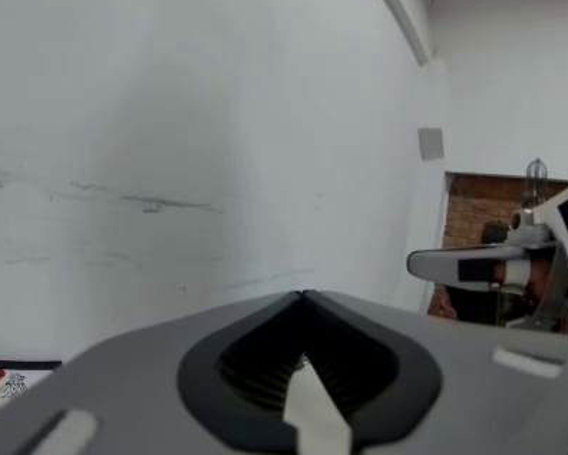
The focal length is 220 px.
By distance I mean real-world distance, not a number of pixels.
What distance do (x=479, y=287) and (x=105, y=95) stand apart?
1.501ft

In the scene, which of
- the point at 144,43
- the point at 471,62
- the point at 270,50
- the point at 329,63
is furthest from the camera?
the point at 471,62

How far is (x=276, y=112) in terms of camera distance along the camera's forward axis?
0.398 metres

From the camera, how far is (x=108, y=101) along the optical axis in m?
0.212

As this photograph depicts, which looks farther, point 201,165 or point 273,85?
point 273,85

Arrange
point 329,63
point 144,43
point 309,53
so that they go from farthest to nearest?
1. point 329,63
2. point 309,53
3. point 144,43

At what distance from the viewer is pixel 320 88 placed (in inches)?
18.27

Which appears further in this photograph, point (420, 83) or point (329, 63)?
point (420, 83)

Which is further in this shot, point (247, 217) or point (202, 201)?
point (247, 217)

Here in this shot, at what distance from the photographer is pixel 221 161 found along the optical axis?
0.350 meters

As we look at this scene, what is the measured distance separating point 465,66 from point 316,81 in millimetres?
1391

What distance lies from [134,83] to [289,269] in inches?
18.60

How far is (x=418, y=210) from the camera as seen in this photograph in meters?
1.171

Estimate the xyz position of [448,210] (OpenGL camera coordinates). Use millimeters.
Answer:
(1073, 79, -1208)

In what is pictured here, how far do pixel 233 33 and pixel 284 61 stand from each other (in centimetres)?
13.0

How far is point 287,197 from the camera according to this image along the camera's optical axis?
47.2 centimetres

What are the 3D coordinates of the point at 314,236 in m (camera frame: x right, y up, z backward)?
(0.080, -0.023, -0.566)

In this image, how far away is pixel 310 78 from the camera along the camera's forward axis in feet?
1.428

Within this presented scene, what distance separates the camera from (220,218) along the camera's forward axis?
1.226ft

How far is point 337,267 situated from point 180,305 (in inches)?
18.60

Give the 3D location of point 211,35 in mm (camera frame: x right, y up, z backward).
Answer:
(-128, 316, -267)

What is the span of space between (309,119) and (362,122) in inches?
10.60

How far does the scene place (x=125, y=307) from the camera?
0.293m
